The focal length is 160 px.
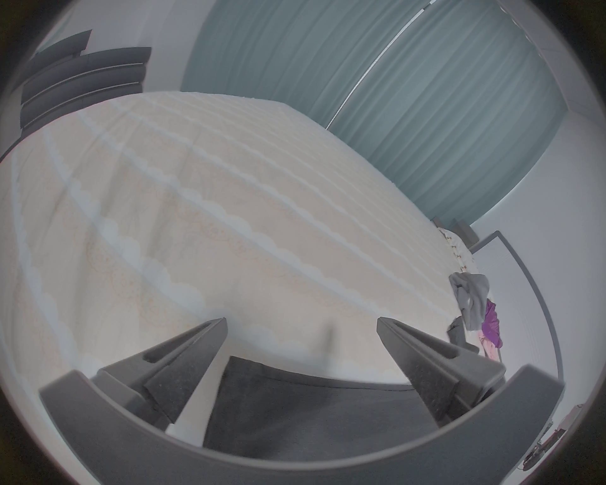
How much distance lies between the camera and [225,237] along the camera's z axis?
0.133m

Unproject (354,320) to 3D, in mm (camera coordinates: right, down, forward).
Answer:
(54, 80, 153)

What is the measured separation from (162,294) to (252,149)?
252mm

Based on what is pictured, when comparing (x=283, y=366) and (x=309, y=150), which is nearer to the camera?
(x=283, y=366)

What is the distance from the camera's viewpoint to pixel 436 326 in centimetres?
23.3

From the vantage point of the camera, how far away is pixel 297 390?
8.6 centimetres

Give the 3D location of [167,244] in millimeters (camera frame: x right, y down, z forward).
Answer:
(-101, 2, 102)

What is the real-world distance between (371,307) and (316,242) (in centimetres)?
10.1

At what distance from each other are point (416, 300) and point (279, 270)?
25.2cm

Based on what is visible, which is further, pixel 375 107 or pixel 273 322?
pixel 375 107

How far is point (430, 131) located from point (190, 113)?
4.958ft

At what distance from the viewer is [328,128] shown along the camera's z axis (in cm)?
112.5

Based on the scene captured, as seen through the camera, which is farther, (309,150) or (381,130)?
(381,130)

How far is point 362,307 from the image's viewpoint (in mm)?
168

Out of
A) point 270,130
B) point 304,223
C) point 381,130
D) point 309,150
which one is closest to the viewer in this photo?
point 304,223

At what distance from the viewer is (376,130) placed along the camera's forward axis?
1038mm

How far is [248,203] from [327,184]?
0.192 meters

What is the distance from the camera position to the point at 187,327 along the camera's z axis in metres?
0.082

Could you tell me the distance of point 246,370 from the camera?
82 mm

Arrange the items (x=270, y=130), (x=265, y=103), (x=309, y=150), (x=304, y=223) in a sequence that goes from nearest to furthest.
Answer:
(x=304, y=223)
(x=270, y=130)
(x=309, y=150)
(x=265, y=103)

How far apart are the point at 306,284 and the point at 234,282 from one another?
65 mm

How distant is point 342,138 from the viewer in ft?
3.752

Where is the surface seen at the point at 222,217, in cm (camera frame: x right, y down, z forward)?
(-7.5, -2.3, 14.3)
